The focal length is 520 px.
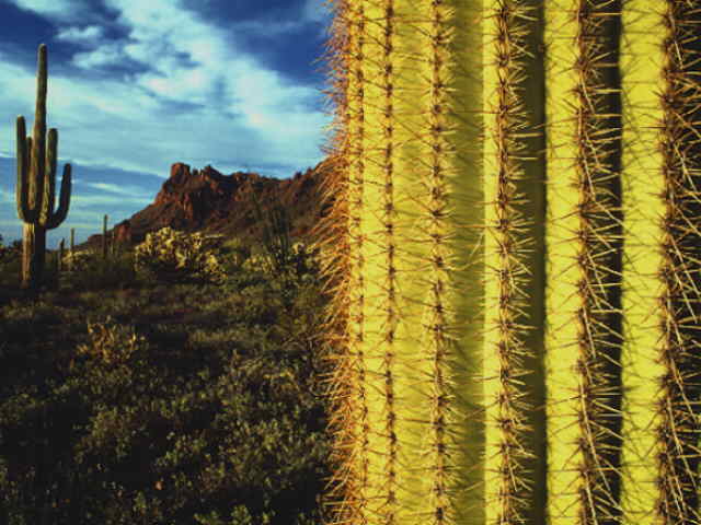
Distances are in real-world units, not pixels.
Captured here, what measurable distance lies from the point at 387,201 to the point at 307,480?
2694 mm

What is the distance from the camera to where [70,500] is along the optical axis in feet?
11.6

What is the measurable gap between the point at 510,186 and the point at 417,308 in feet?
1.69

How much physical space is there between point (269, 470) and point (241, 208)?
6898 cm

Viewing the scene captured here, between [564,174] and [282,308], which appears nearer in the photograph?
[564,174]

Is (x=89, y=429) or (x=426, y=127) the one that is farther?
(x=89, y=429)

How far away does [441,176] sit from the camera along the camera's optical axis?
1762mm

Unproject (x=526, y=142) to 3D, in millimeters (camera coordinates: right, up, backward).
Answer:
(579, 395, -1708)

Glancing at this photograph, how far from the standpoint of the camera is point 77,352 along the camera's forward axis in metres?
6.55

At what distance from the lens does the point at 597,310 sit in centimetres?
166

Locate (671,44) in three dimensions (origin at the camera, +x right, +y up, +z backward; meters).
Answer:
(0.98, 0.67, -1.59)

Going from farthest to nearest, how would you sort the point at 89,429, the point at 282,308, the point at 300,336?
the point at 282,308 > the point at 300,336 > the point at 89,429

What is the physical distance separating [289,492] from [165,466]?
3.52 feet

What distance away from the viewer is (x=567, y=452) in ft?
5.61

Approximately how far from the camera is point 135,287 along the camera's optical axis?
1319cm

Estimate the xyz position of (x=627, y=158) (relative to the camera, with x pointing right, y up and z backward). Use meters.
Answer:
(0.89, 0.34, -1.67)

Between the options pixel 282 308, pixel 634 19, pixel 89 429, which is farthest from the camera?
pixel 282 308

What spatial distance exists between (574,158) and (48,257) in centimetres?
2038

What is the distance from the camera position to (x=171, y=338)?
7.39 m

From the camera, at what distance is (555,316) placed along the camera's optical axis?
1689 millimetres

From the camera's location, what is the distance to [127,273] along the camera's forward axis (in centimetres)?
1366

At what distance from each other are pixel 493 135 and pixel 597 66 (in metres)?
0.36

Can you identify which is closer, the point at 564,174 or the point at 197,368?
the point at 564,174
